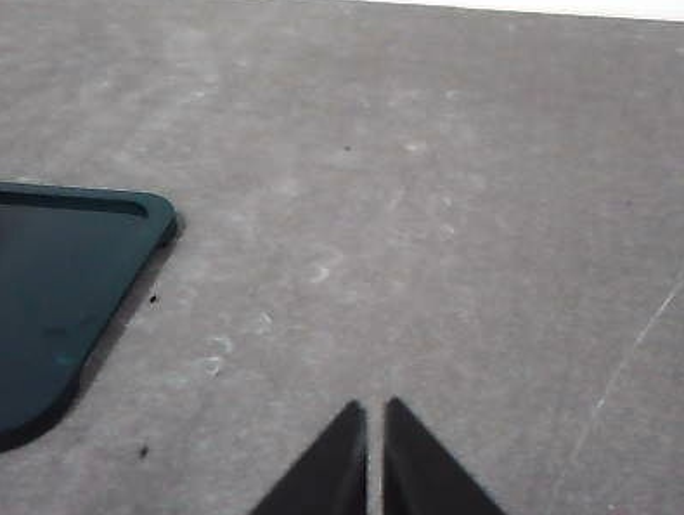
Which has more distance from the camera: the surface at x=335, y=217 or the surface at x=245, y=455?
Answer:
The surface at x=335, y=217.
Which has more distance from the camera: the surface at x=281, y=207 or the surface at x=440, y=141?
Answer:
The surface at x=440, y=141.
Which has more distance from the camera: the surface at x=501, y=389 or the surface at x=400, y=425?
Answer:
The surface at x=501, y=389.
